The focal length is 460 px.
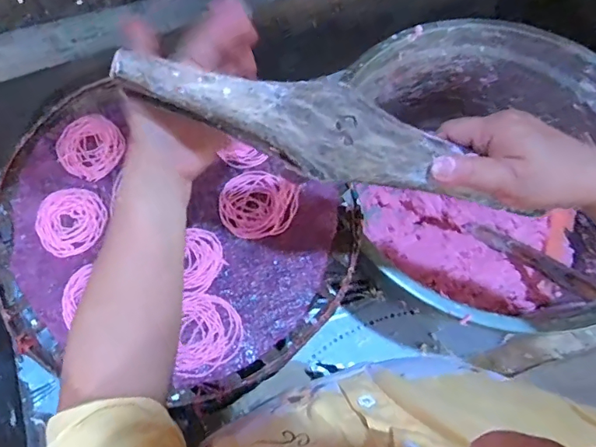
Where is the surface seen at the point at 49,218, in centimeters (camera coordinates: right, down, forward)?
(-26.4, -0.5, 46.0)

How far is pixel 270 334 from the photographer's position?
1.438ft

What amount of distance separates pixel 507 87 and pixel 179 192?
574 mm

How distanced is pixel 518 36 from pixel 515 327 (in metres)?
0.405

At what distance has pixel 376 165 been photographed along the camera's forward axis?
0.325 m

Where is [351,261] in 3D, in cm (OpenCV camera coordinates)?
(5.1, 3.8, 47.0)

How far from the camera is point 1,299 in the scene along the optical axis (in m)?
0.424

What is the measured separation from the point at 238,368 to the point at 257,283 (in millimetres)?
83

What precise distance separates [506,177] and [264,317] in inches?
9.46

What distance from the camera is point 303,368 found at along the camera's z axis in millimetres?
629

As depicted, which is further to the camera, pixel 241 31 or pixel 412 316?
pixel 412 316

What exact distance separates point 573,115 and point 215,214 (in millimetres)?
529

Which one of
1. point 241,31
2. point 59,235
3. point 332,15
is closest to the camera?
point 241,31

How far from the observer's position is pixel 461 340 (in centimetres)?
65.2

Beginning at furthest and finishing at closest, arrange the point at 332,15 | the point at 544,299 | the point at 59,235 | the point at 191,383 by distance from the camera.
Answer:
the point at 332,15 → the point at 544,299 → the point at 59,235 → the point at 191,383

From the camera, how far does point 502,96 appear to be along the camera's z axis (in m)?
0.739

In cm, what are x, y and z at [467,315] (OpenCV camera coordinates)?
(17.0, 9.4, 49.8)

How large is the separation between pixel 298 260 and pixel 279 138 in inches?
7.13

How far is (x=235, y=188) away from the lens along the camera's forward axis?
0.490 meters

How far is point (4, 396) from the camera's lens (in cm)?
54.1

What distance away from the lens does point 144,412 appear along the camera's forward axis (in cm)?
29.2

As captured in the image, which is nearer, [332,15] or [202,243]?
[202,243]

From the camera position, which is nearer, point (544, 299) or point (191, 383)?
point (191, 383)
